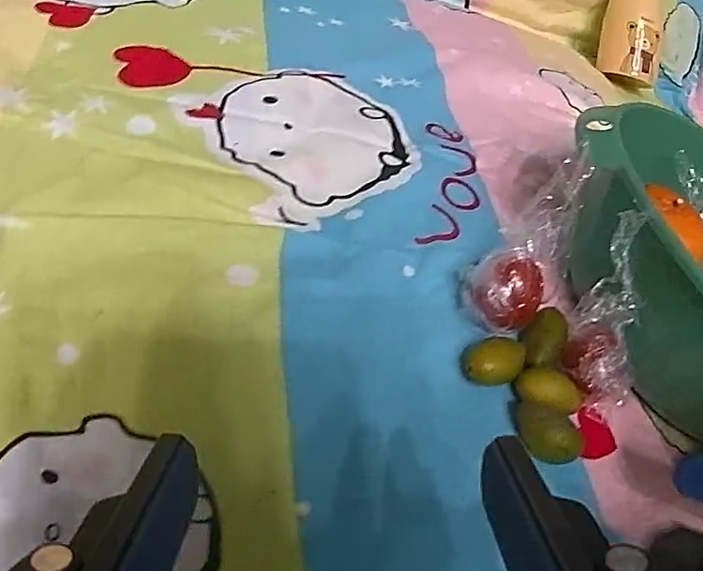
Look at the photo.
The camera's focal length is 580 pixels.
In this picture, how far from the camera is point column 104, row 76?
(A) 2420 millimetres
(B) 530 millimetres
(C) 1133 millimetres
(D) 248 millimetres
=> D
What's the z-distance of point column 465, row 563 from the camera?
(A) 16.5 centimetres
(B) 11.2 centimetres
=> A
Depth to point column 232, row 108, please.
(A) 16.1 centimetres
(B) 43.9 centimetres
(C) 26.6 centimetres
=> C
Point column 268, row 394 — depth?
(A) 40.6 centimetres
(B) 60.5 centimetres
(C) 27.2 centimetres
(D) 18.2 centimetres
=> D
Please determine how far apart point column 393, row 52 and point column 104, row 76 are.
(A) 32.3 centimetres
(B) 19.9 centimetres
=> B
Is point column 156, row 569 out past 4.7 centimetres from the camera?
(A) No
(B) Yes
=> B
